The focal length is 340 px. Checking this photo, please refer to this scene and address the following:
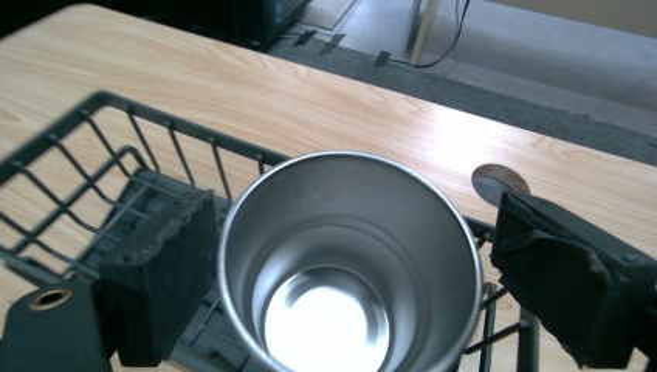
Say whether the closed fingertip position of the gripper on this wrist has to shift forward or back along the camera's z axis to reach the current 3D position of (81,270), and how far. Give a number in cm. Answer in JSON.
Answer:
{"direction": "forward", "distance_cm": 6.8}

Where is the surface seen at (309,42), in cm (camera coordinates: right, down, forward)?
(-9.2, -70.5, 165.7)

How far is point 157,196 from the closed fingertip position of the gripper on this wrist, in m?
0.156

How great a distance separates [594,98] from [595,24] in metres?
0.384

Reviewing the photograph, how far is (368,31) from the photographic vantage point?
68.81 inches

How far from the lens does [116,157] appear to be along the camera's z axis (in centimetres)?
20.5

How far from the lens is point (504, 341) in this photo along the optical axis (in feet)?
0.692

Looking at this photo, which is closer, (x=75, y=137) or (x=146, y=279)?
(x=146, y=279)

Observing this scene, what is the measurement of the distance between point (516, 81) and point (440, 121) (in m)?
1.497

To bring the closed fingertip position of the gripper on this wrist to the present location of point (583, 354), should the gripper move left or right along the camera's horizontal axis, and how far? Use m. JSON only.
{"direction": "right", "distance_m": 0.040}

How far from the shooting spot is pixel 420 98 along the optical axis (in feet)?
4.727

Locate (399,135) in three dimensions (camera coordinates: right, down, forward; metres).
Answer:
(0.068, -0.048, 0.321)

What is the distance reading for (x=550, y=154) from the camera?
1.036 ft

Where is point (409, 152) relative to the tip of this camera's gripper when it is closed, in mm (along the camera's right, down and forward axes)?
(66, -37, 195)

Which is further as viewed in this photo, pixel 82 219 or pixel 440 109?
pixel 440 109

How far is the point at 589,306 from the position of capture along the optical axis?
63 millimetres

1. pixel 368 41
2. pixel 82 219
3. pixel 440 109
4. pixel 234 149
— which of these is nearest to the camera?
pixel 234 149

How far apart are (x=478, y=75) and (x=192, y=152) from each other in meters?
1.586

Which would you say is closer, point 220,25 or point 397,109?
point 397,109

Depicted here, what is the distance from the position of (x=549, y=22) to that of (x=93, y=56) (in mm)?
2311

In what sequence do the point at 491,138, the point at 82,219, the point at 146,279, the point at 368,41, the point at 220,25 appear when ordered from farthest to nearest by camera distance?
the point at 368,41
the point at 220,25
the point at 491,138
the point at 82,219
the point at 146,279

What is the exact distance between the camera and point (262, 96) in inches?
13.62

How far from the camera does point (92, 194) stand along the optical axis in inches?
10.32

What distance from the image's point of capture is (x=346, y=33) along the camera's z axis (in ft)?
5.676

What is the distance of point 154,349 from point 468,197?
263 mm

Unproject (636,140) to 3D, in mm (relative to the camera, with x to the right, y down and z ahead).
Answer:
(1246, -183, 1353)

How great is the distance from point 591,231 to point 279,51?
1.681 m
